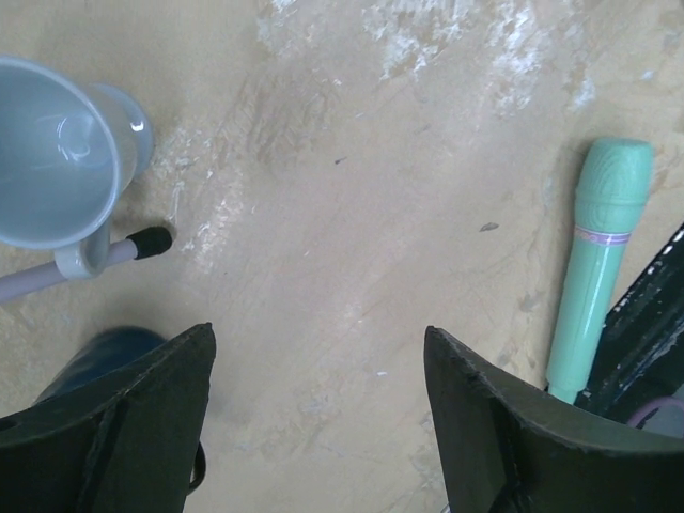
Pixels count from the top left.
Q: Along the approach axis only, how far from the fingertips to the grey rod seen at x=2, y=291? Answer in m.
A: 0.068m
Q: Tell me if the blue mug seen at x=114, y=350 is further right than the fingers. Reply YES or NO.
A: NO
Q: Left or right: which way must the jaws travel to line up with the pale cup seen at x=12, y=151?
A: left
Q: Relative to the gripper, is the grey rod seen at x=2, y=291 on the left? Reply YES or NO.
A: YES
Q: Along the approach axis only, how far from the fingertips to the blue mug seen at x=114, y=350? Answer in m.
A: 0.081m
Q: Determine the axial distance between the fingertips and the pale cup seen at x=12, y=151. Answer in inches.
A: 4.7in
